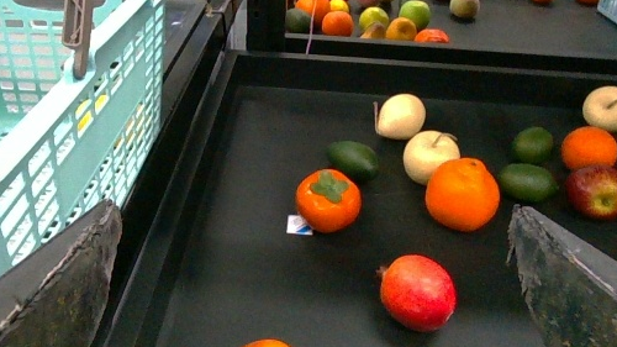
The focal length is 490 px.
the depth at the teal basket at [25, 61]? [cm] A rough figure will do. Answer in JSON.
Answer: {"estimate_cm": 55}
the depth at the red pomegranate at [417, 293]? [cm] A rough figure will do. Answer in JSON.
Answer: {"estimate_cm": 51}
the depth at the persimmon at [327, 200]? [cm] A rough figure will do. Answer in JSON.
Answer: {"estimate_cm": 64}
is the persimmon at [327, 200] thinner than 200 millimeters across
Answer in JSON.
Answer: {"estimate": true}
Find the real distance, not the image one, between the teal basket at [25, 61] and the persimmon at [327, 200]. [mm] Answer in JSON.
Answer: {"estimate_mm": 400}
